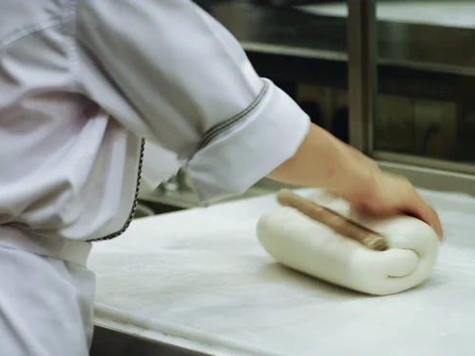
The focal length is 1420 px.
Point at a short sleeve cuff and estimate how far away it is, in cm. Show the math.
Location: (248, 146)
Edges: (196, 190), (297, 104)
Apparent span = √((297 − 196)² + (190 − 104)²) = 133 px
True span ≈ 19.0 cm
Depth = focal length × true span ÷ apparent span = 1420 × 19.0 ÷ 133 = 202.9 cm
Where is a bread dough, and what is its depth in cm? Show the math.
Location: (347, 252)
Edges: (256, 232), (434, 261)
Apparent span = √((434 − 256)² + (261 − 232)²) = 180 px
True span ≈ 30.1 cm
Depth = focal length × true span ÷ apparent span = 1420 × 30.1 ÷ 180 = 237.5 cm
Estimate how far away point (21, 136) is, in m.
1.999
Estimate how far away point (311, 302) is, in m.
2.340
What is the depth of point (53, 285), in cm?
204.7
